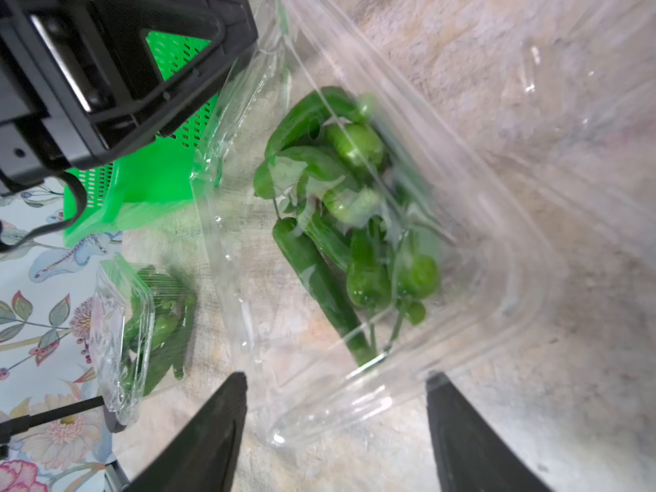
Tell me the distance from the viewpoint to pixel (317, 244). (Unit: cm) 15.5 cm
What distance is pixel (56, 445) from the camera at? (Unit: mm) 560 mm
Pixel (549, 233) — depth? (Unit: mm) 111 mm
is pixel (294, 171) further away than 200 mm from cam no
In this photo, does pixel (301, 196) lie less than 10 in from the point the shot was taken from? yes
